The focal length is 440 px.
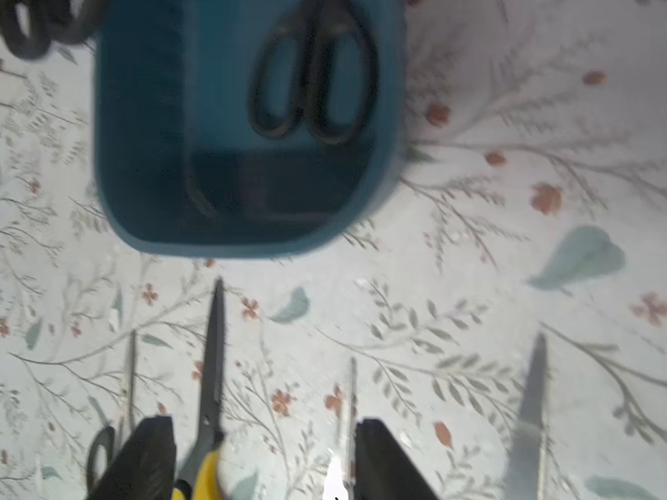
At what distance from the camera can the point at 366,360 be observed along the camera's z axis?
23.0 centimetres

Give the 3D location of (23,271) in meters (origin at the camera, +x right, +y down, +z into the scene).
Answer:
(-0.277, 0.019, 0.354)

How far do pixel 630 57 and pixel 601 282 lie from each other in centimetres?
8.1

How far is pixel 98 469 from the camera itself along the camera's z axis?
1.003ft

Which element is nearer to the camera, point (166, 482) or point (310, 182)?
point (166, 482)

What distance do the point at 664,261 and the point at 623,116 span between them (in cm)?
5.2

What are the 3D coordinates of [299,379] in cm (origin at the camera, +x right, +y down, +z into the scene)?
(-2.1, 6.4, 24.5)

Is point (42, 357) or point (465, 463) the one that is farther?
point (42, 357)

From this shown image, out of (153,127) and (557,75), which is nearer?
(557,75)

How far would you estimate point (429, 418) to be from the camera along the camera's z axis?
219mm

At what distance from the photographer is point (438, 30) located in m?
0.209

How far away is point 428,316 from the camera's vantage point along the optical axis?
0.217 m

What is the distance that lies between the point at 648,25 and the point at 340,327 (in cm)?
17.3

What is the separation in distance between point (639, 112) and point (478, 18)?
0.072m

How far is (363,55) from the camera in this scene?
21.9 cm

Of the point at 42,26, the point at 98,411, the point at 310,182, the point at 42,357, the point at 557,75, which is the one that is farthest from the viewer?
the point at 42,357

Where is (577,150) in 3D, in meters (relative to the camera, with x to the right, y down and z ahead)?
(0.095, -0.039, 0.192)

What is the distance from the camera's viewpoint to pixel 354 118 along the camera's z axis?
224 mm

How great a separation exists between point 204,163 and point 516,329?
7.56 inches

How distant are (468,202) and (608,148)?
0.053 m

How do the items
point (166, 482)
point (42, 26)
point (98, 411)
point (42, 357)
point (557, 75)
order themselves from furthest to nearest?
point (42, 357), point (98, 411), point (557, 75), point (42, 26), point (166, 482)

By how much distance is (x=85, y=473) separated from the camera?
1.050 ft

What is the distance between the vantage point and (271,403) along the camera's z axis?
0.252 metres
